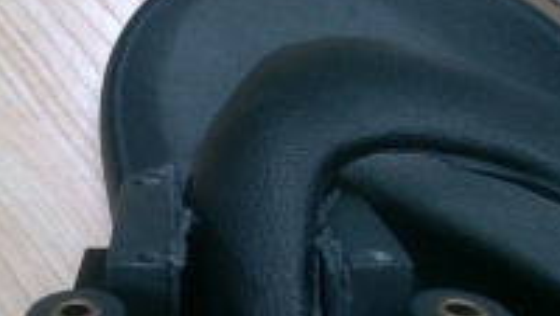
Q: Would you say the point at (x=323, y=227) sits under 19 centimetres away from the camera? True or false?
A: true
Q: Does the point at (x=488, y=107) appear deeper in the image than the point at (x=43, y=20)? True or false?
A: false
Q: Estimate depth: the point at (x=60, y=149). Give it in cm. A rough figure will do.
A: 16
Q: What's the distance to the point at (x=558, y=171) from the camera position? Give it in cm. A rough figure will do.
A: 9
